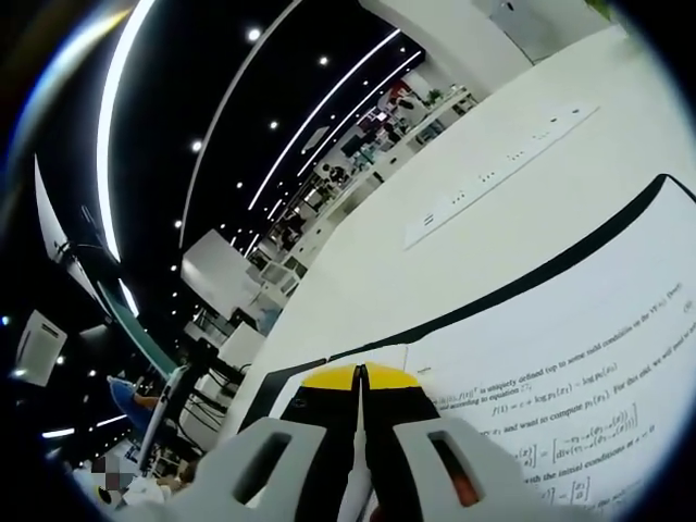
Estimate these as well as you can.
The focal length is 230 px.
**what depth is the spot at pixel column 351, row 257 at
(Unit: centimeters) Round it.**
Roughly 42 centimeters.

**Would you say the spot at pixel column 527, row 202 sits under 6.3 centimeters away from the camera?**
No.

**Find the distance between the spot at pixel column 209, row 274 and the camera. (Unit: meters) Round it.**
Roughly 3.83 meters.

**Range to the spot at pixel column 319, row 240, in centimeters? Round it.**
Roughly 258 centimeters.

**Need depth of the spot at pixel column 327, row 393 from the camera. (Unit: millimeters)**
Roughly 78 millimeters.

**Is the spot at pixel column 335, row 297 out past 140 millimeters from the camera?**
Yes.

